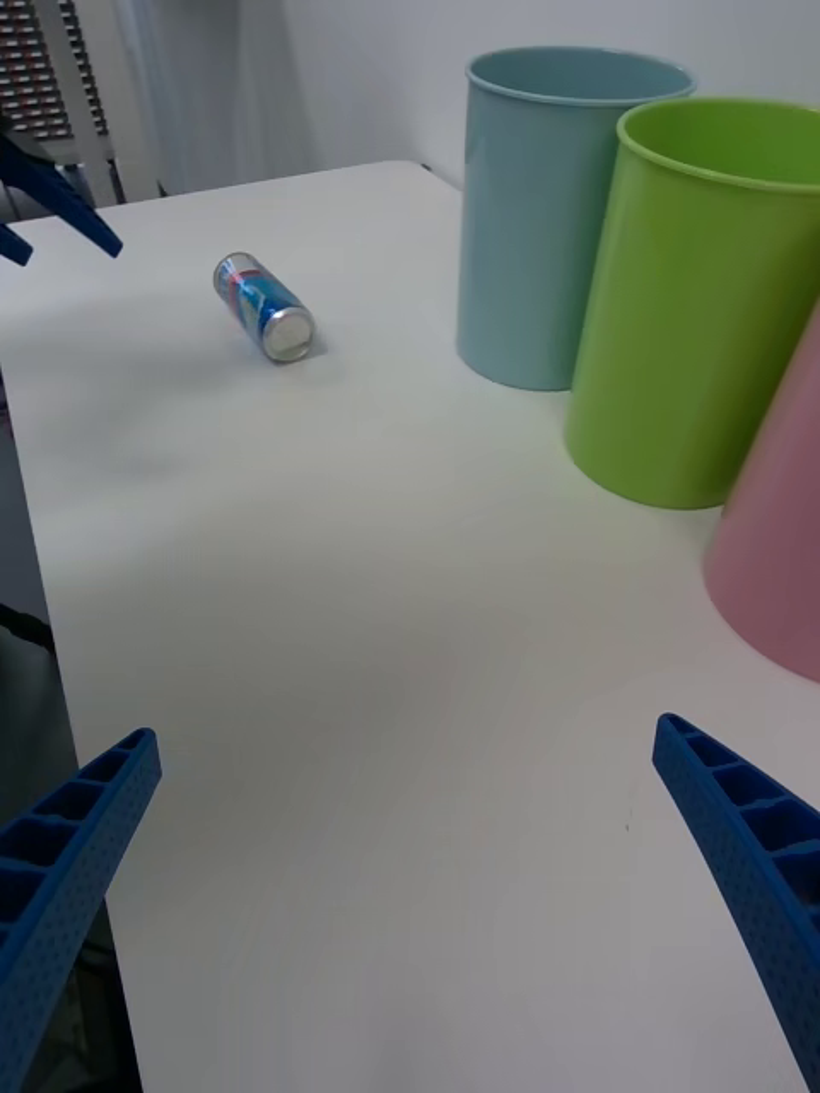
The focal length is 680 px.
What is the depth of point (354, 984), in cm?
27.7
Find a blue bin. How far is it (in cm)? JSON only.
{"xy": [557, 207], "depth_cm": 46.0}
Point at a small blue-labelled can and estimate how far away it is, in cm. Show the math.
Pixel: (265, 308)
Endpoints: (242, 325), (288, 290)
Span in pixels = √((288 - 242)² + (325 - 290)²) = 58 px
Actual span ≈ 5.2 cm
Distance = focal length × actual span / span in pixels = 680 × 5.2 / 58 = 61.0 cm
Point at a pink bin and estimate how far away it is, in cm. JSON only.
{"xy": [776, 530], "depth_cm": 35.8}
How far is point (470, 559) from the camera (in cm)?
44.7
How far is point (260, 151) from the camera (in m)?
1.49
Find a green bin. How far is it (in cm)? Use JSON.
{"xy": [699, 298], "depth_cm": 37.1}
